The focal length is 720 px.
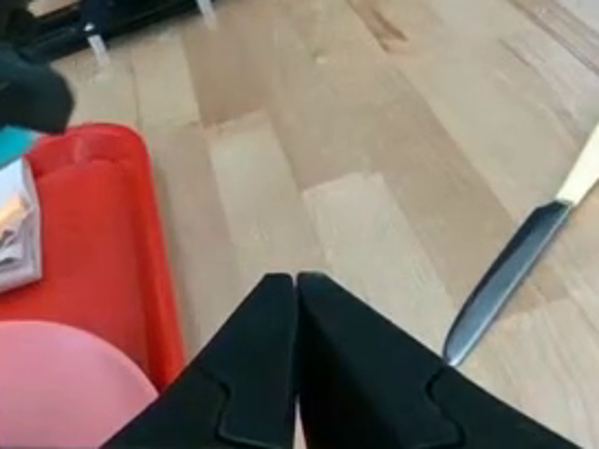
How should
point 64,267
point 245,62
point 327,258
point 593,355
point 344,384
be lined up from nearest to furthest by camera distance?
point 344,384
point 593,355
point 327,258
point 64,267
point 245,62

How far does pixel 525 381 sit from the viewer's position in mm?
308

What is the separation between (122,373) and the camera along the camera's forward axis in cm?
32.5

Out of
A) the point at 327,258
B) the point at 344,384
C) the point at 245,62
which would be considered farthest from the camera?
the point at 245,62

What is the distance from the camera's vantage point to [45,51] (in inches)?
25.35

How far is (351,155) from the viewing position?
442 mm

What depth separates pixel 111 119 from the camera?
0.542 m

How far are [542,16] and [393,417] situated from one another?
0.488m

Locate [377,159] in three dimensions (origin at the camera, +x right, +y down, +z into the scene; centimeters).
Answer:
(4.5, -3.9, 43.2)

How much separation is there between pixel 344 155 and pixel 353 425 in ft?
1.227

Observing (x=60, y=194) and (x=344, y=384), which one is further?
(x=60, y=194)

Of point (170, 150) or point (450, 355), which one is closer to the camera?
point (450, 355)

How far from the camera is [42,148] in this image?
49.9 cm

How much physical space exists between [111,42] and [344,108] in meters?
0.279

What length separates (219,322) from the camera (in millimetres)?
368

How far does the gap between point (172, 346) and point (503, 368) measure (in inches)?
5.75

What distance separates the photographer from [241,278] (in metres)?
0.387

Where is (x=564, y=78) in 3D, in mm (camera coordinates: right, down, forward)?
(157, -89, 448)

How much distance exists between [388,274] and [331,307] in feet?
0.905

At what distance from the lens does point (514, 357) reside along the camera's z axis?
31.8cm

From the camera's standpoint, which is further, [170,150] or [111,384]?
[170,150]

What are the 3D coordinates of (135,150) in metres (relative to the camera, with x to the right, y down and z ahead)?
(-0.110, -0.049, 0.465)

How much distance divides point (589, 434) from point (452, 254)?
4.23 inches
